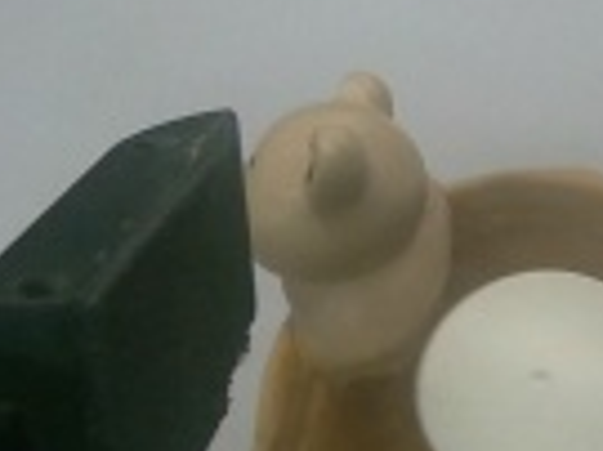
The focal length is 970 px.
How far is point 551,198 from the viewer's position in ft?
0.47

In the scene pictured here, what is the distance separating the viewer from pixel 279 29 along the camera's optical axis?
13.02 inches

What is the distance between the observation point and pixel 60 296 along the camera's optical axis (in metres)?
0.07

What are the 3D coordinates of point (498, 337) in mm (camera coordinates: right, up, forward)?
(22, -12, 105)

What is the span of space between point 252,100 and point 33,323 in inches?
9.59

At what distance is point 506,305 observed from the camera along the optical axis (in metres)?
0.11

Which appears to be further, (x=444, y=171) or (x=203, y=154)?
(x=444, y=171)

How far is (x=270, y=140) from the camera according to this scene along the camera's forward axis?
0.446ft

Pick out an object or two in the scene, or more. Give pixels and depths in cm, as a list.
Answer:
- upright white cylindrical marker (538,386): 10.0 cm

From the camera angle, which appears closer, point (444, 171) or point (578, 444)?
point (578, 444)

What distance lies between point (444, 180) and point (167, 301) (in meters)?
0.18

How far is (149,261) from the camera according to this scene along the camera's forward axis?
8.1 cm

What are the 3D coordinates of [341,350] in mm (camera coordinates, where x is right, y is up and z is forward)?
(6, -18, 141)

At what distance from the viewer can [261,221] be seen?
0.13 metres

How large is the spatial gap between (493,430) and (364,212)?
0.04 meters

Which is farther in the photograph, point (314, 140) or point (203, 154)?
point (314, 140)

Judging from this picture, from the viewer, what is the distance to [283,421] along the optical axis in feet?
0.46

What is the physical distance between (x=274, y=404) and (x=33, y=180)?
0.21 meters
